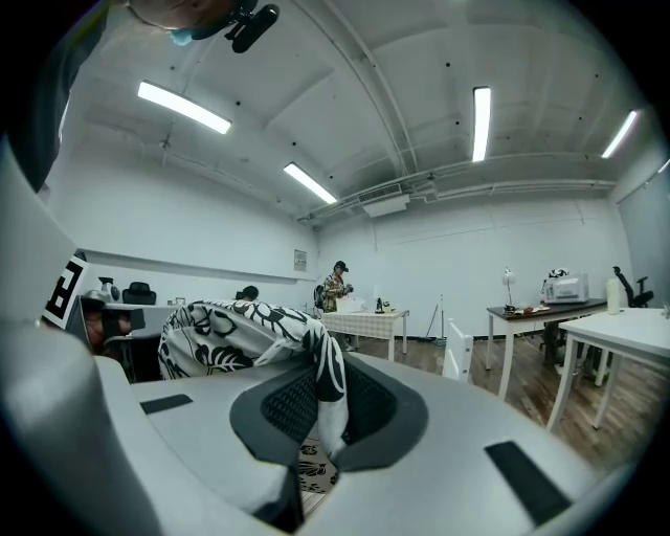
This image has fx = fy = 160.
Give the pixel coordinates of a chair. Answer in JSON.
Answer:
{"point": [456, 363]}
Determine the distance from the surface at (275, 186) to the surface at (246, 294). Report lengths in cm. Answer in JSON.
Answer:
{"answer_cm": 229}
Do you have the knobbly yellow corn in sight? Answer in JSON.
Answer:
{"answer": false}
